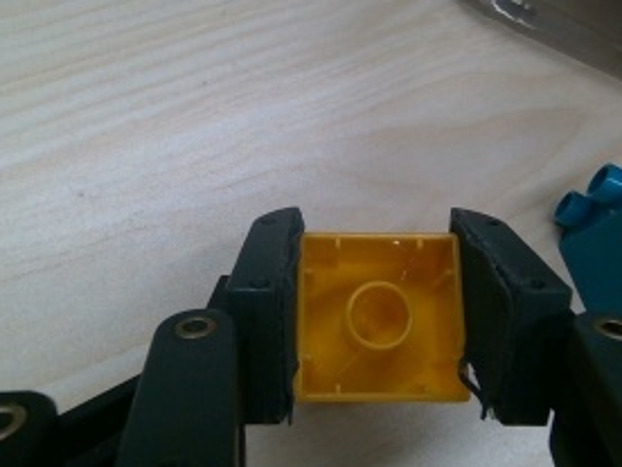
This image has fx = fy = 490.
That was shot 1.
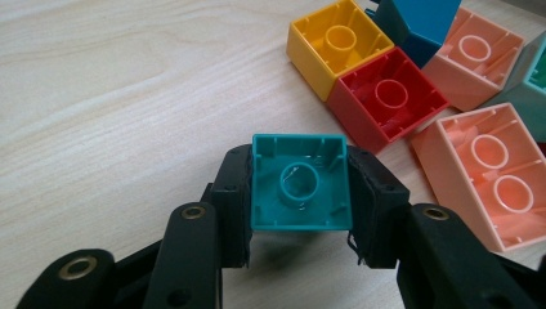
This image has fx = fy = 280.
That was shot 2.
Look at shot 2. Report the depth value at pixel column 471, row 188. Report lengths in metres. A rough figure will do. The depth is 0.09 m.
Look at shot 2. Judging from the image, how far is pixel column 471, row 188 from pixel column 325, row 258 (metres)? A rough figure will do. Roughly 0.06 m in a straight line.
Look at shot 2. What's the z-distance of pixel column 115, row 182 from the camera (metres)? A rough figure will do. 0.11 m.
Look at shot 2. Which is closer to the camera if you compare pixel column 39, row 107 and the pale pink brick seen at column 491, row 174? The pale pink brick seen at column 491, row 174 is the nearer one.
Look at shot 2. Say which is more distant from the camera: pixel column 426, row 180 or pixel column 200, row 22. Pixel column 200, row 22 is deeper.
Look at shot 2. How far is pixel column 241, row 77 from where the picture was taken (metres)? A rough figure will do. Its depth is about 0.13 m.
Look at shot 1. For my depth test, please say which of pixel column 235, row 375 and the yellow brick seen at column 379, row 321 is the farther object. The yellow brick seen at column 379, row 321 is the more distant one.
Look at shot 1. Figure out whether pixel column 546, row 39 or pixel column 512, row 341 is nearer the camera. It's pixel column 512, row 341.
